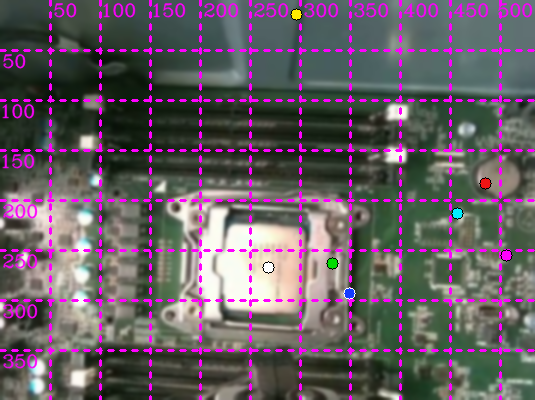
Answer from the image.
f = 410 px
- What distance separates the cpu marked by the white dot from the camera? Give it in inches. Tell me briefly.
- Around 7.9 inches.
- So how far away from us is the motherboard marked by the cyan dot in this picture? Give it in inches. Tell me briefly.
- Depth: 8.3 inches.
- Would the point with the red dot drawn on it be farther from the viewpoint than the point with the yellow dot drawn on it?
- Yep.
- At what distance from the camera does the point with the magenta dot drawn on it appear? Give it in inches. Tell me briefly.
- It's 8.3 inches away.
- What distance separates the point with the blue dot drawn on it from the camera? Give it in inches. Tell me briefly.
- It's 8.2 inches away.
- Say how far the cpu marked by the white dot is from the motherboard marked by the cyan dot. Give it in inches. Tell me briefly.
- Roughly 3.9 inches.
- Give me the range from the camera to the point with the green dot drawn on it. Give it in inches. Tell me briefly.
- Around 8.0 inches.
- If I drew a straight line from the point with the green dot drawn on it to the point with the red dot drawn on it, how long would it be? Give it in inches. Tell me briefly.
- They're about 3.4 inches apart.
